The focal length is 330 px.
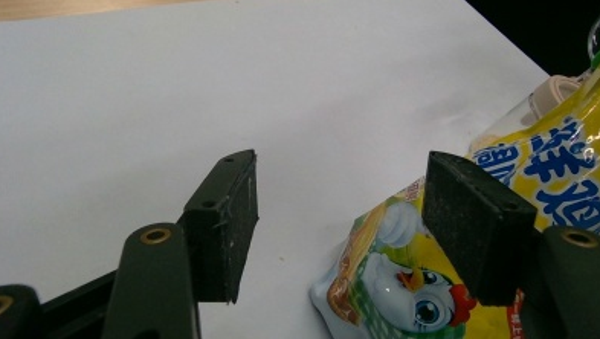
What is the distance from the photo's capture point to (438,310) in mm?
135

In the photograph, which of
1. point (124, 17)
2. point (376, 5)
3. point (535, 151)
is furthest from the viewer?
point (376, 5)

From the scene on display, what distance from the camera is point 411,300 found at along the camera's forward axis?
14.3cm

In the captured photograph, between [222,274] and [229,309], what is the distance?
0.411 ft

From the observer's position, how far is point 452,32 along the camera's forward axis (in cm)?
47.6

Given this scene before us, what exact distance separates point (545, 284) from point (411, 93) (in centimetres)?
32.6

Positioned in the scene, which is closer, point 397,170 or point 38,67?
point 38,67

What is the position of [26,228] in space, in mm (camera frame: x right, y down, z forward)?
(-144, 31, 176)

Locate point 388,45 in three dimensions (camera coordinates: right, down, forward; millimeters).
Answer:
(109, -152, 401)

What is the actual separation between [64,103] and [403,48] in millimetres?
359

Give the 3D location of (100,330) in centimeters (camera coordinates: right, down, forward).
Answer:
(-3.8, 3.1, 6.3)

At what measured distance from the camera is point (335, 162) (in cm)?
27.3

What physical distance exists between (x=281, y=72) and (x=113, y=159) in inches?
6.49

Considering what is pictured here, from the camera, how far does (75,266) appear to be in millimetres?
174

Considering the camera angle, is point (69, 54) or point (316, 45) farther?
point (316, 45)

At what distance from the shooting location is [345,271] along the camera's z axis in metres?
0.18

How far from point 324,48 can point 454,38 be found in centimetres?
23.4

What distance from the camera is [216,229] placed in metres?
0.07

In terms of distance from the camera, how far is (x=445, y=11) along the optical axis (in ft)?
1.67

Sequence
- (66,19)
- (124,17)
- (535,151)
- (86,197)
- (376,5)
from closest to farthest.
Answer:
(535,151) → (86,197) → (66,19) → (124,17) → (376,5)

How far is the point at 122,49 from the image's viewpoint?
0.26 metres

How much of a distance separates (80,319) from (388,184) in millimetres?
247
